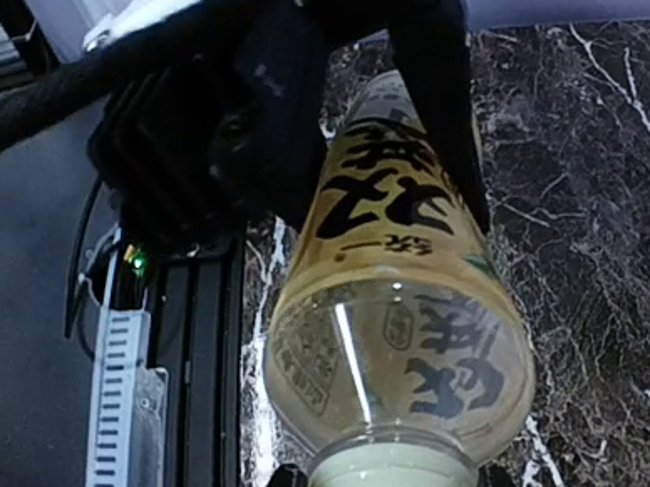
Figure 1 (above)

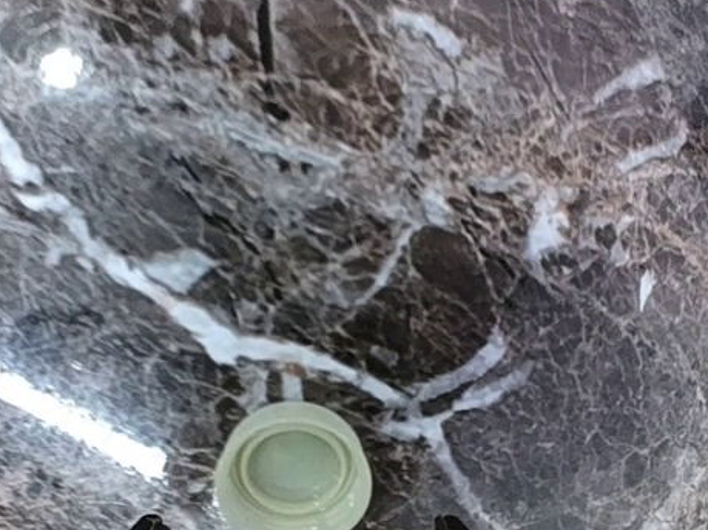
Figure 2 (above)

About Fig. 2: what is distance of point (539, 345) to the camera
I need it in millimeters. Somewhere near 109 mm.
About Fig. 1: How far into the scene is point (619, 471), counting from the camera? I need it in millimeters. Point (619, 471) sits about 339 mm away.
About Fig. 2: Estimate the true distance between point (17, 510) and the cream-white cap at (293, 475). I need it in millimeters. approx 70 mm
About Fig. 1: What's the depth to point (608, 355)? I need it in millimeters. It's roughly 383 mm from the lens.
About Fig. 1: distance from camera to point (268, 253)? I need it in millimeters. Approximately 481 mm.
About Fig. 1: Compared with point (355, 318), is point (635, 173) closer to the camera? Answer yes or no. no
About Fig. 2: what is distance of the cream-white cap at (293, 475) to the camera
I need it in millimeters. The depth is 106 mm.
